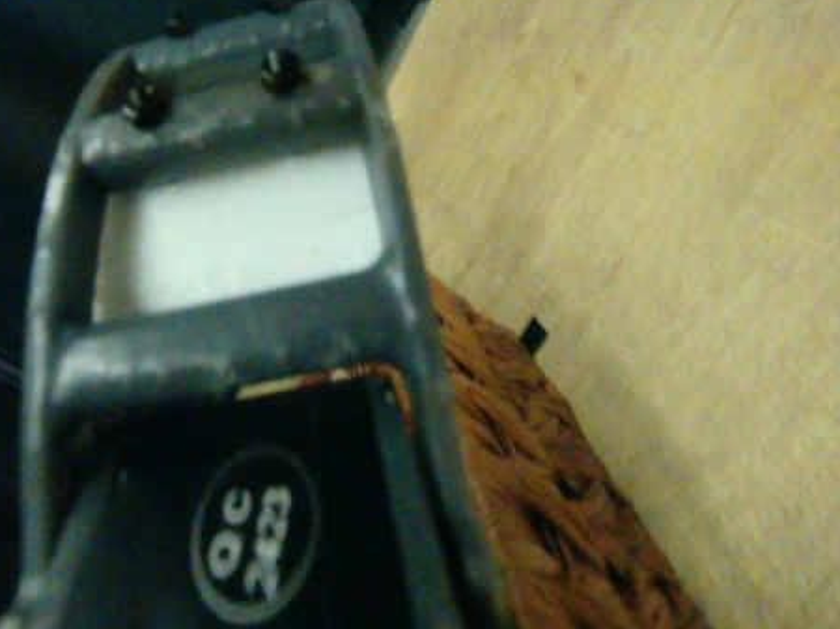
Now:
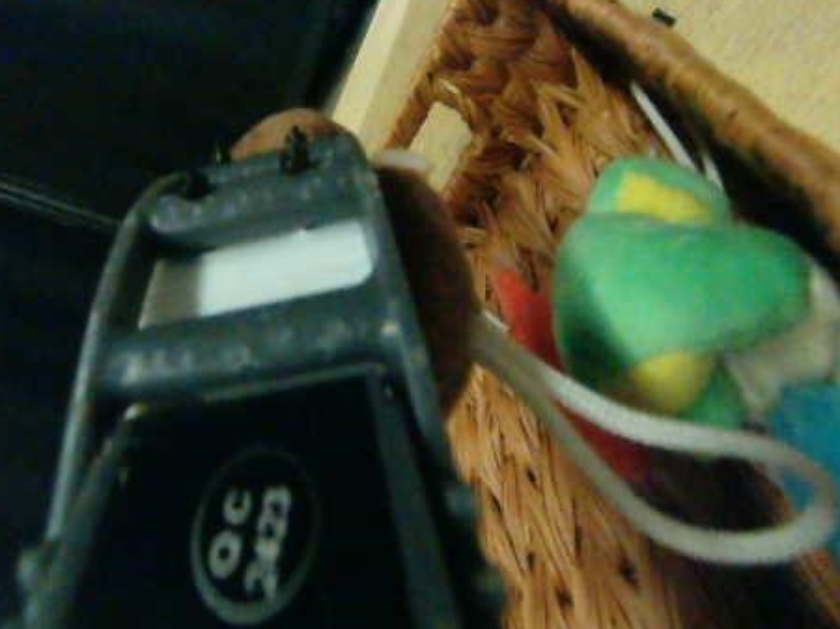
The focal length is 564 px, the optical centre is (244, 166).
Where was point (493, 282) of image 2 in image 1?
hidden
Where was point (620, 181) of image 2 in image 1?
hidden
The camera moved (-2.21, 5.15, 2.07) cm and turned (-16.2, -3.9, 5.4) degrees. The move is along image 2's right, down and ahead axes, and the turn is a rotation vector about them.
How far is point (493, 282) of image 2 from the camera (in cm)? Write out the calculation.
Same point in image 1: hidden, so can't triangulate
Depth by eye ≈ 26.3 cm
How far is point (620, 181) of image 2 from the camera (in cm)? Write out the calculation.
Same point in image 1: hidden, so can't triangulate
Depth by eye ≈ 14.4 cm
